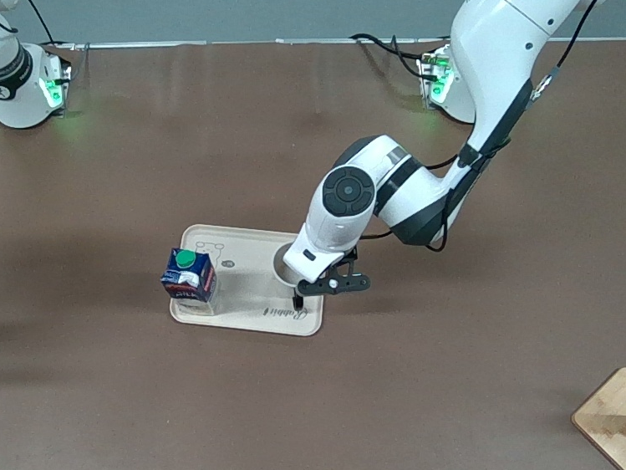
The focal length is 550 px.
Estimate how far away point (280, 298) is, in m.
1.118
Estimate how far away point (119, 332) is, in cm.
111.2
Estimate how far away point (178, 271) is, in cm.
91.8
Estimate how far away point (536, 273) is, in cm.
113.7
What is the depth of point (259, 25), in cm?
241.2
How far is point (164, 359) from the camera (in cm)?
108.7
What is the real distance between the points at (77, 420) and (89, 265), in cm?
32.1
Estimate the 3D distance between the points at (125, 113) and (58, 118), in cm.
15.8
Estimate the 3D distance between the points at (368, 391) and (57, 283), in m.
0.667
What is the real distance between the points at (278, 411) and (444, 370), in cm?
33.0
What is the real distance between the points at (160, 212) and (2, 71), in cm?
42.6
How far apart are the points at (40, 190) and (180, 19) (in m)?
1.562
